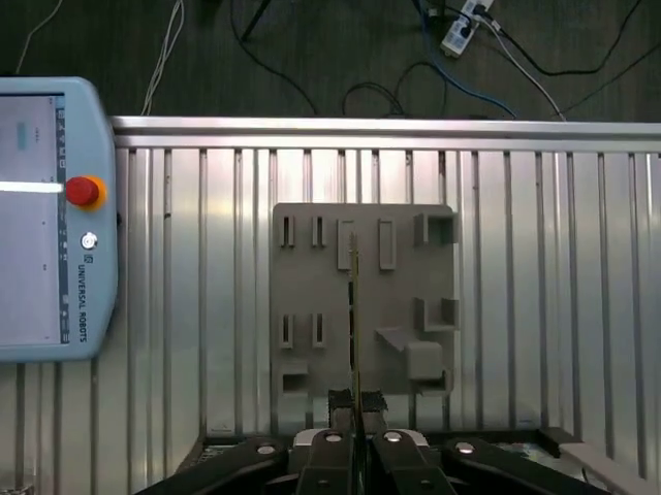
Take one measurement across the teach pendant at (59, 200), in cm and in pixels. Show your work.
Actual size ≈ 29.0 cm
Endpoints: (59, 77), (59, 359)
Size in the image = 359 - 77 = 282 px
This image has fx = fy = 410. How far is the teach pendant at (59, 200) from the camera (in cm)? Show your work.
Depth = focal length * actual size / size in the image = 410 * 29.0 / 282 = 42.2 cm
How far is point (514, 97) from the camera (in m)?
1.371
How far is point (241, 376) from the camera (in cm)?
46.3
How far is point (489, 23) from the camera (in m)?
1.341
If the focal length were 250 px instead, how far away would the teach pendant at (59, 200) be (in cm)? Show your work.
Depth = focal length * actual size / size in the image = 250 * 29.0 / 282 = 25.7 cm
